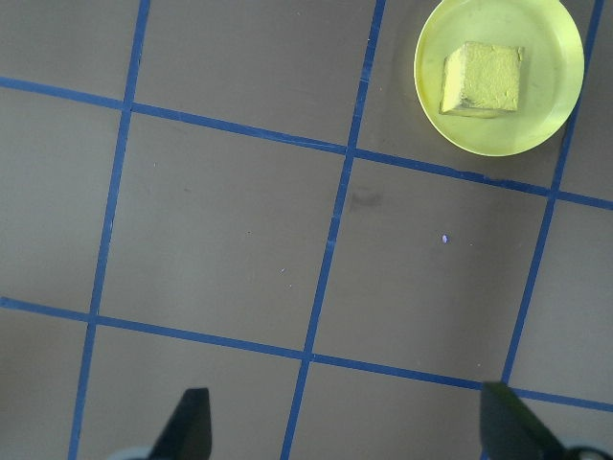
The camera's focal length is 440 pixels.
Input: How far is pixel column 367, row 286 from me, looking through this camera? Use centimeters.
Output: 50.7
Input: Please tell me the depth of pixel column 65, row 245 as seen from the camera. Use centimeters.
Output: 48.7
Input: What distance separates pixel column 367, row 286 from pixel column 65, row 245? Use centimeters.
Output: 33.8
Input: which is nearer, pixel column 560, row 51 or pixel column 508, row 441
Output: pixel column 508, row 441
Input: If I'm looking through this camera, how far away is pixel column 390, row 66? Use centimeters.
Output: 48.0
Input: Along the viewing direction, how far away is pixel column 368, row 144? Use centimeters.
Output: 48.8
